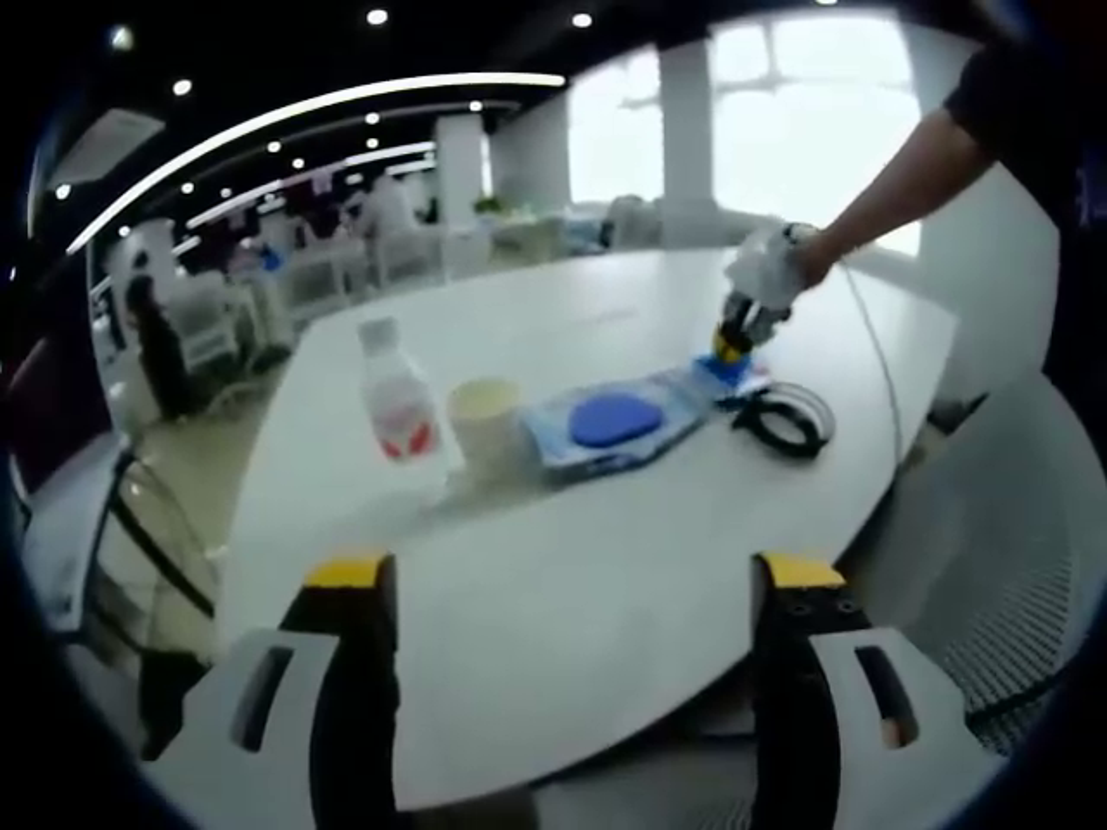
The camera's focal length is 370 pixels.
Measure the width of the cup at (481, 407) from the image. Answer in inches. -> 2.3 in.
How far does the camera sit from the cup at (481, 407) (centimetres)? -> 31.6 cm.
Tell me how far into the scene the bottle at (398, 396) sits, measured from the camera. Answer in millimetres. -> 258 mm.
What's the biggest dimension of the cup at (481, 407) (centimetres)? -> 10.0 cm.
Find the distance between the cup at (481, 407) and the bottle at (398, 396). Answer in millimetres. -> 79 mm.
